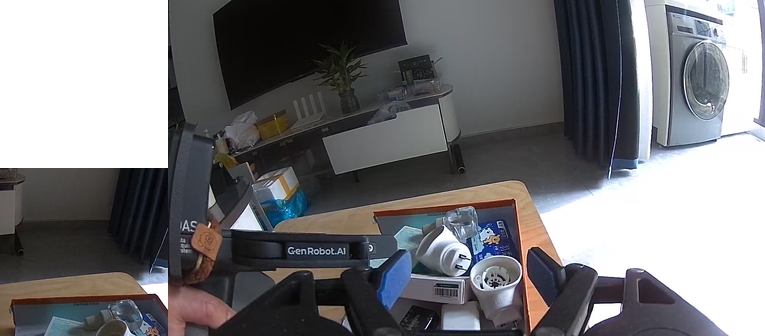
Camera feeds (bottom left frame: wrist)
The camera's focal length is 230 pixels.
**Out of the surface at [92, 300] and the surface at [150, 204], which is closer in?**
surface at [92, 300]

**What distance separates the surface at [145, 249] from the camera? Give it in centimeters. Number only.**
134

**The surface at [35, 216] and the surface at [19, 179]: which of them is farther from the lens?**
surface at [35, 216]

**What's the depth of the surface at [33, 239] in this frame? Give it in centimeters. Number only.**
147

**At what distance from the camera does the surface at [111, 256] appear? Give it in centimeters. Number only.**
139

